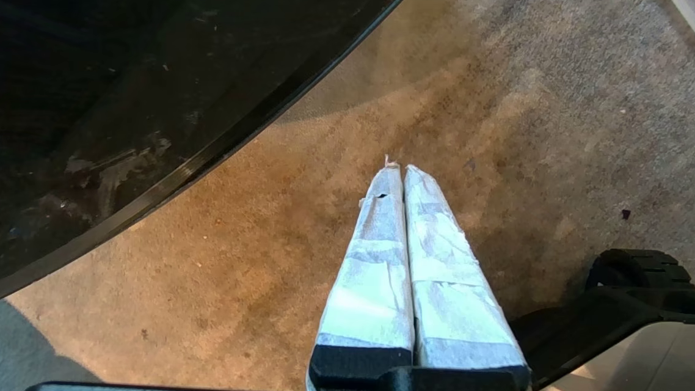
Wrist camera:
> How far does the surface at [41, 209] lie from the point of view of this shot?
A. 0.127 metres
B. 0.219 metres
A.
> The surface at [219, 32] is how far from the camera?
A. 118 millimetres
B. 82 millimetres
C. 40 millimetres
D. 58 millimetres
A.
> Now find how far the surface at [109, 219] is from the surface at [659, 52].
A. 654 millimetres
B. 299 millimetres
A.
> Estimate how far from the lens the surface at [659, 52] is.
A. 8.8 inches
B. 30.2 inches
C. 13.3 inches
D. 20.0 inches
D.
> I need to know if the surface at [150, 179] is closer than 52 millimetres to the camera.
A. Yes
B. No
B.
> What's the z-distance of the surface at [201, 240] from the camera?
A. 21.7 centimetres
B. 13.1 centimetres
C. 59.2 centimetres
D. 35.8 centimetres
C.
